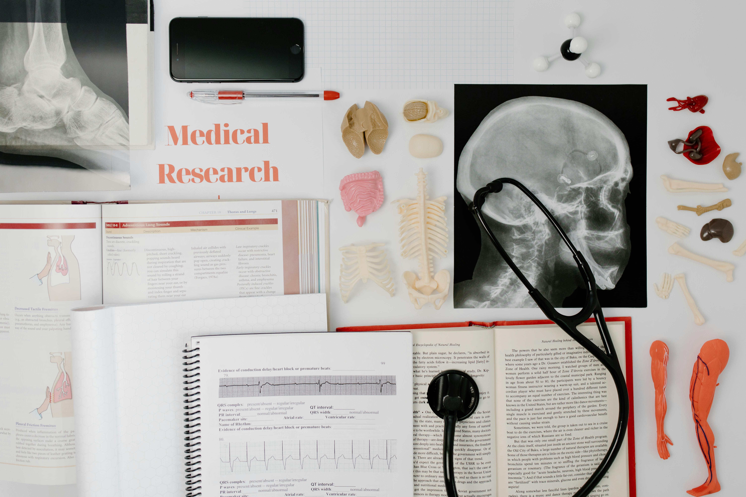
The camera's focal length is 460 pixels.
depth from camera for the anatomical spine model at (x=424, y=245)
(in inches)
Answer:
Roughly 18.6 in from the viewpoint.
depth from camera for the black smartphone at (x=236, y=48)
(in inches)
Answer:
Roughly 18.6 in from the viewpoint.
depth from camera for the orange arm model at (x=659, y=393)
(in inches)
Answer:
Roughly 19.2 in from the viewpoint.
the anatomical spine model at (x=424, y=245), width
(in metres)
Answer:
Roughly 0.047 m.
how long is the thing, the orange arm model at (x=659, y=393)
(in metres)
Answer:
It's about 0.126 m long.
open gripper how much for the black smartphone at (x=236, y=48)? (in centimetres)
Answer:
Approximately 6.6 cm.
